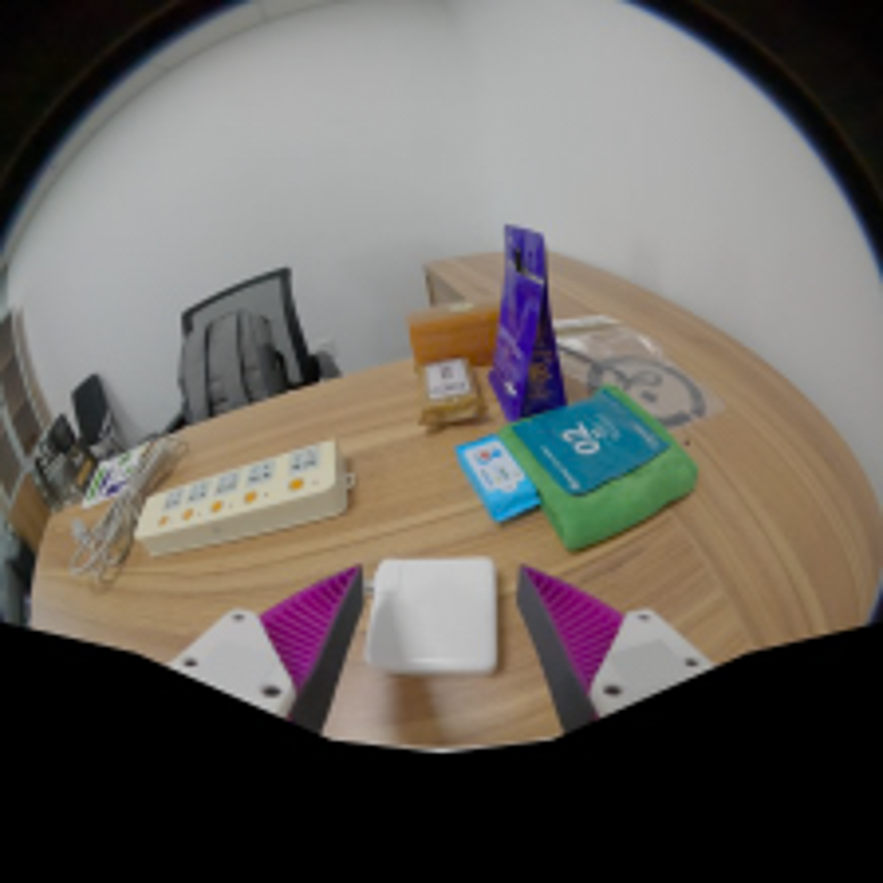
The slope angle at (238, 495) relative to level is 2°.
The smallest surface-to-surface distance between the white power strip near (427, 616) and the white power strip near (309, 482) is 88mm.
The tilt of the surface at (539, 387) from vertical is 3°.
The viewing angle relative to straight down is 51°.
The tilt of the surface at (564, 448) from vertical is 88°.
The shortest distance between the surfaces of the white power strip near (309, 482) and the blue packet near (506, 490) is 98mm.
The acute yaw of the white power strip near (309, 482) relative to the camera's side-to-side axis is 15°.
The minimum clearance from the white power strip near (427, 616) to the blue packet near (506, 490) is 49mm.
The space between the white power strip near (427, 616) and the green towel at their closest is 53mm.
